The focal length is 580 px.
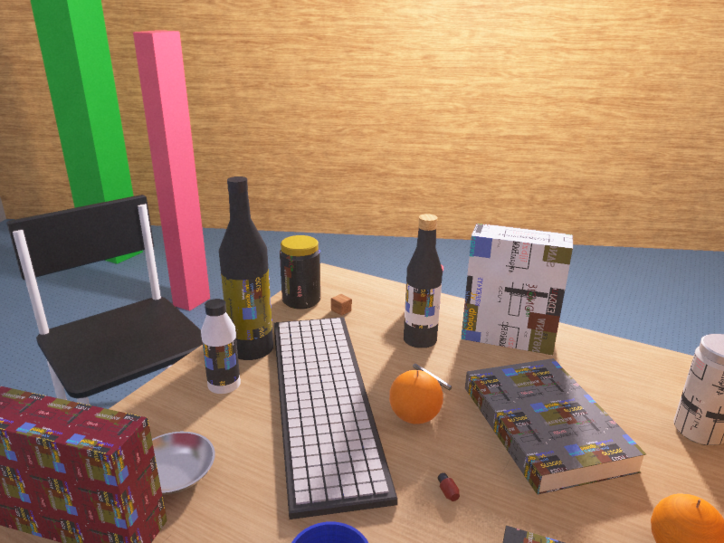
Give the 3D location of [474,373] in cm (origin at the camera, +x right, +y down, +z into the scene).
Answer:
(17.3, 15.6, 89.3)

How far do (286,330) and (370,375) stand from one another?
18.2 centimetres

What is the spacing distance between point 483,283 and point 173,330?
4.188 ft

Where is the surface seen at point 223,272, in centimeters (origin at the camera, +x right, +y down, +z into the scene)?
(-21.9, 0.2, 91.7)

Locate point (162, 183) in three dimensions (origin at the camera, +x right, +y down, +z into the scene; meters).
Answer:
(-0.927, -0.410, 2.702)

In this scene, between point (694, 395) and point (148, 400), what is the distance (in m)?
0.775

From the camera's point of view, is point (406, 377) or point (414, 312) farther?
point (414, 312)

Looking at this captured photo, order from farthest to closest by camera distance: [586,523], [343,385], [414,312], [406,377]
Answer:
[414,312]
[343,385]
[406,377]
[586,523]

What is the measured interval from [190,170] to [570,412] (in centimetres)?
233.2

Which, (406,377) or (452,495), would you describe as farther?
(406,377)

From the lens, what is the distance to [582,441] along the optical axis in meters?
0.761

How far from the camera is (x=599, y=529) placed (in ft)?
2.212

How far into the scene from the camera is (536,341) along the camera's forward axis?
0.995 meters

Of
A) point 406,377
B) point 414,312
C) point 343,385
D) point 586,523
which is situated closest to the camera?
point 586,523

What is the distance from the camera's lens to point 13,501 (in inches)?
25.21

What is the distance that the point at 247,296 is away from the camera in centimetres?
92.1

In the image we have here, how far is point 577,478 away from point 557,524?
0.075 m

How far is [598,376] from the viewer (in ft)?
3.100

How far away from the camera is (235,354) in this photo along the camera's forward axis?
88.2cm

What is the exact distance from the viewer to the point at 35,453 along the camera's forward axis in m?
0.591

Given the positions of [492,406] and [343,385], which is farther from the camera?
[343,385]

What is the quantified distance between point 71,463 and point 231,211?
426 millimetres

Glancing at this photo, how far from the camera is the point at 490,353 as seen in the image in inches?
39.38
